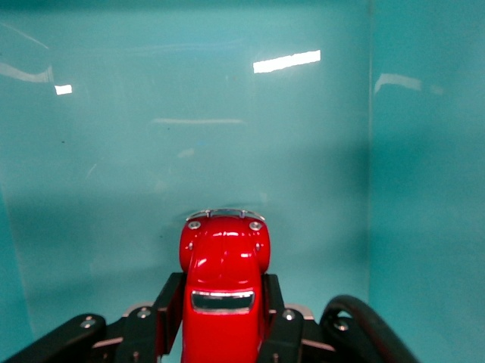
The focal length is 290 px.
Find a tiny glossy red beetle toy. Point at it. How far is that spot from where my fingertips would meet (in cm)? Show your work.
Where the fingertips would meet: pixel (225, 289), depth ~ 16.4 cm
Tiny glossy red beetle toy: pixel (224, 252), depth ~ 13.3 cm
Forward = object depth - fingertip depth = 13.3 - 16.4 = -3.1 cm
Right of the fingertips ~ 0.2 cm
Down from the fingertips ~ -2.8 cm
Distance = sqrt(forward**2 + right**2 + down**2) = sqrt((-3.1)**2 + 0.2**2 + (-2.8)**2) = 4.2 cm
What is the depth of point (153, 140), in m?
0.17
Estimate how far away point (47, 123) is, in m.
0.16
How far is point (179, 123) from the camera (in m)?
0.17
